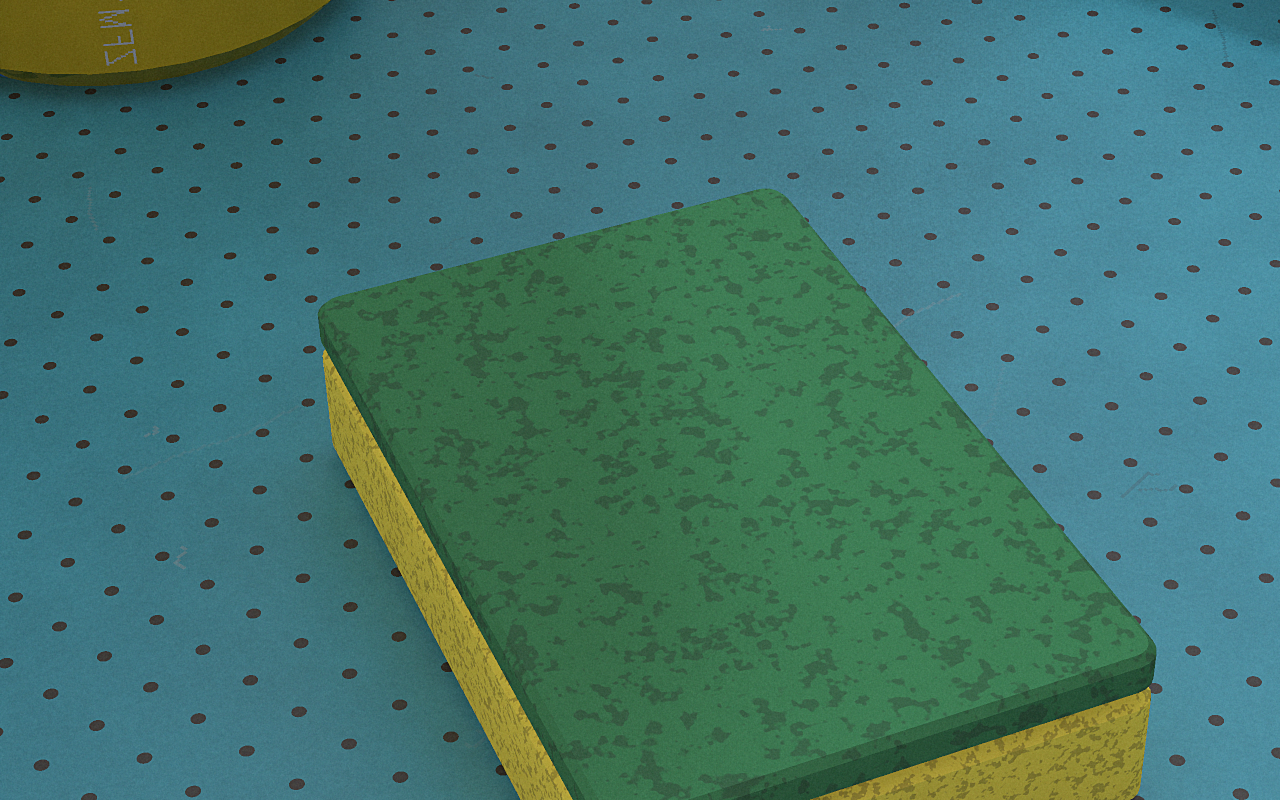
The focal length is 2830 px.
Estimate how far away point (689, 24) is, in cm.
48.1
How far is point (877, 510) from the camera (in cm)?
34.1
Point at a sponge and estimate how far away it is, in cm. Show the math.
Pixel: (723, 529)
Opposite edges: (429, 625), (1016, 476)
Apparent size = sqrt((1016 - 429)^2 + (625 - 476)^2) = 606 px
Physical size: about 7.5 cm
Depth = focal length * physical size / apparent size = 2830 * 7.5 / 606 = 35.0 cm
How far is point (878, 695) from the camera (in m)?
0.316
